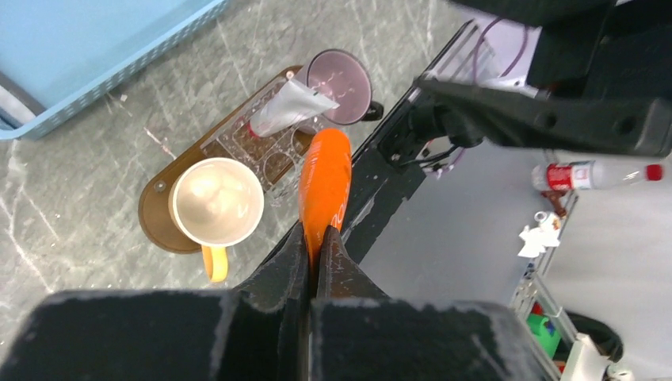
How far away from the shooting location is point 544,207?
84.0 centimetres

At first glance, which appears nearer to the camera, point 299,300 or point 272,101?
point 299,300

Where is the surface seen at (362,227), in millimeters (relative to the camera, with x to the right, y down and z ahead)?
(44, 55, 545)

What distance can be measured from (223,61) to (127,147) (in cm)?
15.9

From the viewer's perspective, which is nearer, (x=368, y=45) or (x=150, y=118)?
(x=150, y=118)

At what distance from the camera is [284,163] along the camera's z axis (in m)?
0.371

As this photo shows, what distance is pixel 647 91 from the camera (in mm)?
158

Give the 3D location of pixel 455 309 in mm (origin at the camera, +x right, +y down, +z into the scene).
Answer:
(12, 11, 33)

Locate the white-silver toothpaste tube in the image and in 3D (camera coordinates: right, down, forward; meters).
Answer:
(289, 107), at (-0.043, -0.080, 0.321)

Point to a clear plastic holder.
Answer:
[262, 152]

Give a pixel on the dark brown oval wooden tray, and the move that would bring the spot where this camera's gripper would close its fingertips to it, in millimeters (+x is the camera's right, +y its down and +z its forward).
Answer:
(153, 218), offset (-191, 11, 220)

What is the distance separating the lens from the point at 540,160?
2.732ft

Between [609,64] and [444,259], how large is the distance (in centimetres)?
51.0

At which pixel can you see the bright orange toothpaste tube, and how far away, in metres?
[326, 178], 0.162 metres

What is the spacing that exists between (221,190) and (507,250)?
2.100 ft

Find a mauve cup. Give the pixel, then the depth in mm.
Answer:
(339, 75), 433 mm

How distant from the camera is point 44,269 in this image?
34.2 cm

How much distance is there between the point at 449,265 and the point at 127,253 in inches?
21.00

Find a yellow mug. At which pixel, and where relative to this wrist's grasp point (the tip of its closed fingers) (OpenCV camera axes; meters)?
(215, 201), offset (-0.133, -0.008, 0.250)

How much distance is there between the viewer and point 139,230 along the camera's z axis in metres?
0.386

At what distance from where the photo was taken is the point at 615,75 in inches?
6.81

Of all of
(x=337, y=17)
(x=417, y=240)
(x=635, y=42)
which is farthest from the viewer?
(x=417, y=240)

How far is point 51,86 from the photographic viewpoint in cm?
34.7
